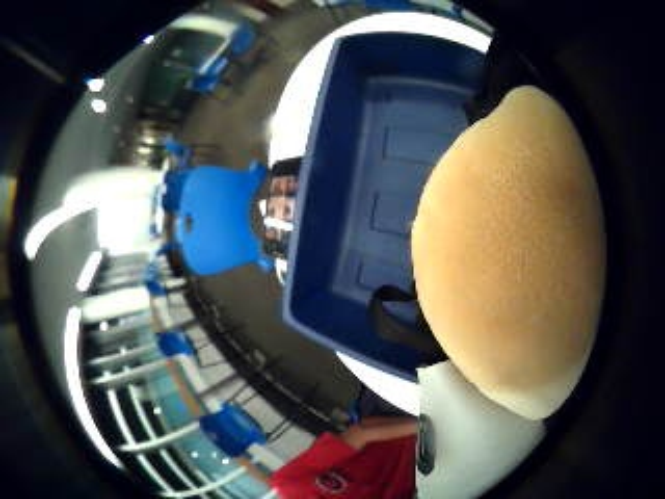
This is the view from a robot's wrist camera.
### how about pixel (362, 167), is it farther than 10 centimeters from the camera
Yes

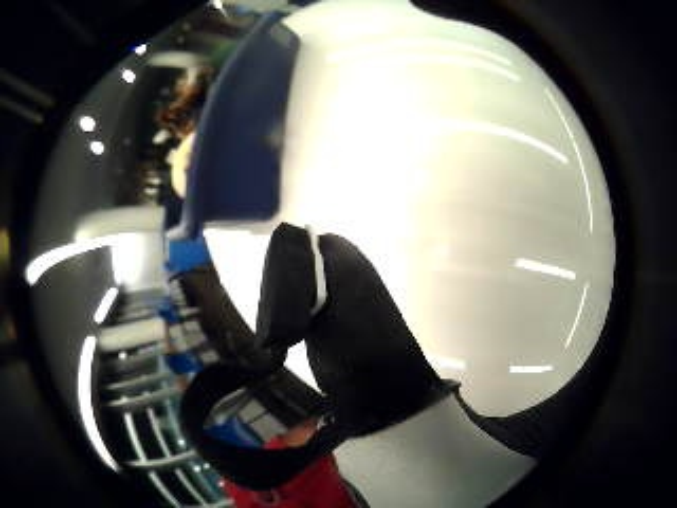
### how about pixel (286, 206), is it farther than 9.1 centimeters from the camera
Yes

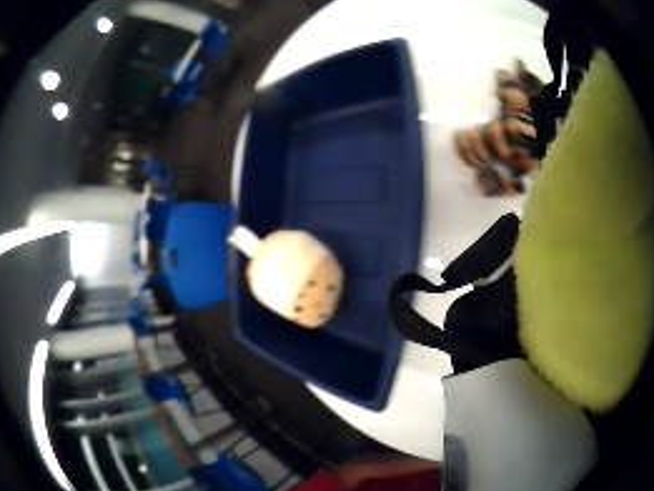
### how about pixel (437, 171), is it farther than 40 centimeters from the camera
No

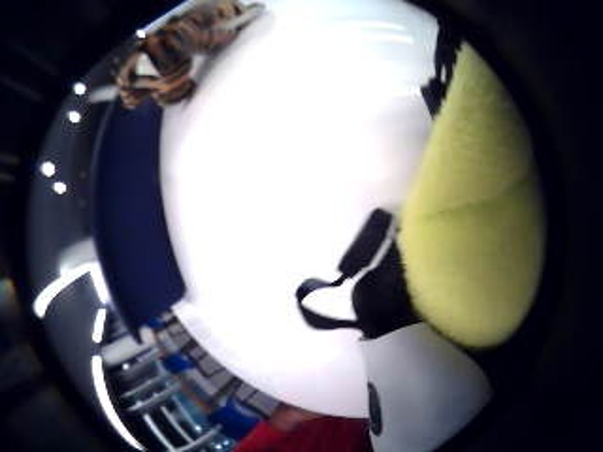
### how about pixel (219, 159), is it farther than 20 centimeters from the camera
No

